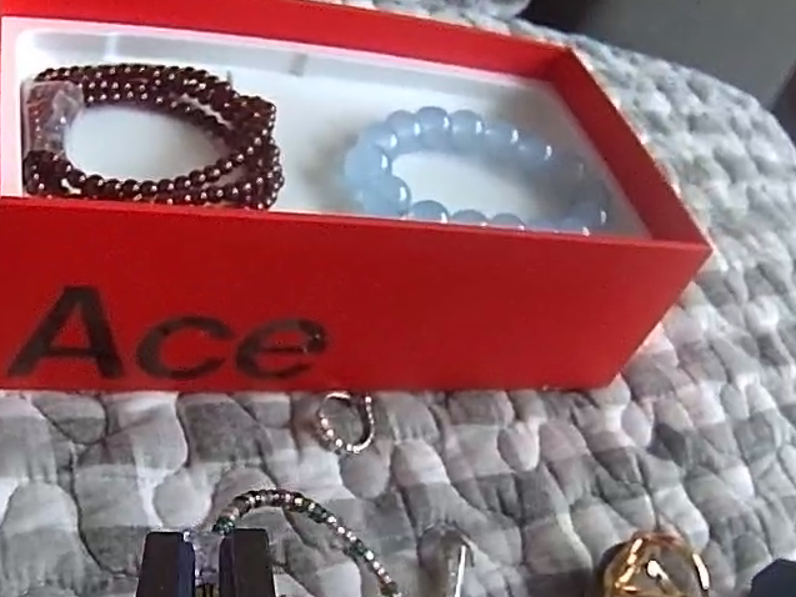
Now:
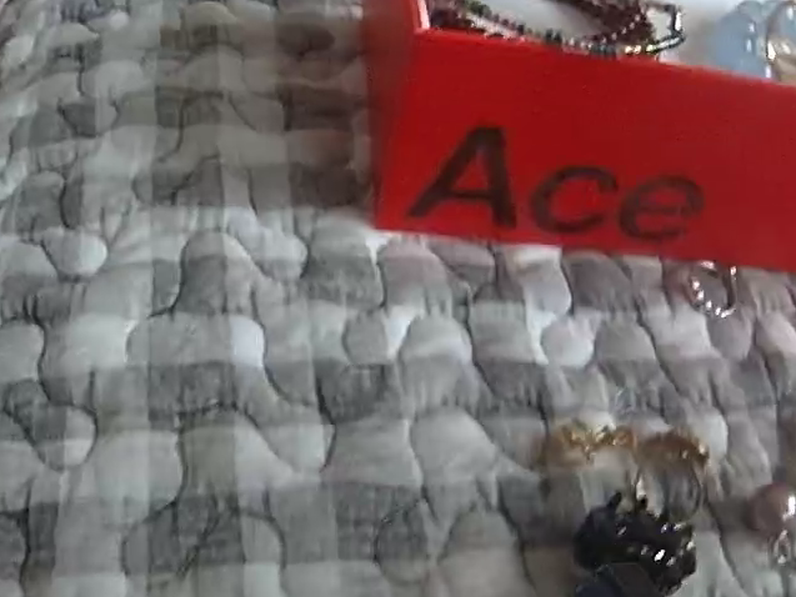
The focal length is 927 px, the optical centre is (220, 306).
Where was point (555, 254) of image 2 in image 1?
[171, 400]
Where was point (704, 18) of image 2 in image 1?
[341, 127]
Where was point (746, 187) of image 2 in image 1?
[375, 321]
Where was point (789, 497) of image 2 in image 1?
out of view
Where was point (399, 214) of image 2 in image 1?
out of view
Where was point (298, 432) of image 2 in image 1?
out of view
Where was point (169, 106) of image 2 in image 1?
out of view
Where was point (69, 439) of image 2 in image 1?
out of view
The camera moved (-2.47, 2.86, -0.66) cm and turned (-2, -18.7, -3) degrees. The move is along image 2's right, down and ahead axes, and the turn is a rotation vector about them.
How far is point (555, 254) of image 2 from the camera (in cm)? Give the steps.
Match in image 1: (171, 400)
Lens distortion: too large to triangulate
Depth by eye: about 21.7 cm
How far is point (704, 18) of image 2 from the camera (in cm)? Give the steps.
Match in image 1: (341, 127)
Lens distortion: too large to triangulate
Depth by eye: about 22.5 cm
